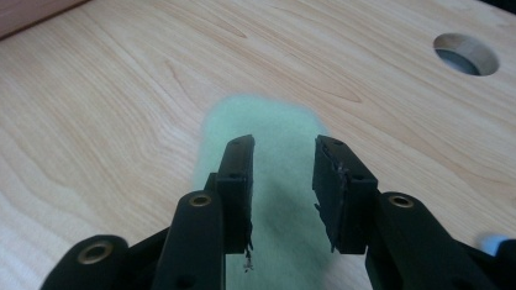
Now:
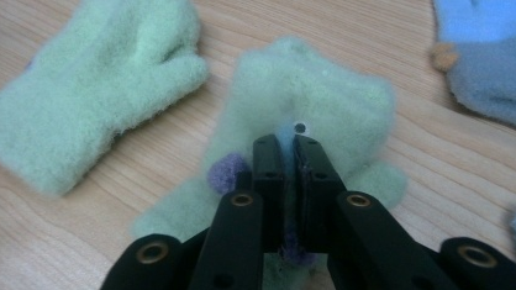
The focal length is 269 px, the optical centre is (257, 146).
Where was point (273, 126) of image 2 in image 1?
moved
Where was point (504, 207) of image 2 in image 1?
out of view
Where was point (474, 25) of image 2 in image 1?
out of view
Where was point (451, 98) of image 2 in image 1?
out of view
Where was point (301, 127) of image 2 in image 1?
moved
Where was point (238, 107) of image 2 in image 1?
moved
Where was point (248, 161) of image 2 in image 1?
moved
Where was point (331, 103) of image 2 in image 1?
moved
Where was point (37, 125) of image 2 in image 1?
out of view
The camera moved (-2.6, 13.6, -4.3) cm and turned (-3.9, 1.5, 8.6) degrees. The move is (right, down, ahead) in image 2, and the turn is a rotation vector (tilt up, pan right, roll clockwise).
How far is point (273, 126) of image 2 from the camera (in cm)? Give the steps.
In image 1: it moved, so can't triangulate
Depth ≈ 9.6 cm
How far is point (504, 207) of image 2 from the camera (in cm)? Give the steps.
In image 1: out of view, so can't triangulate
Depth ≈ 11.3 cm
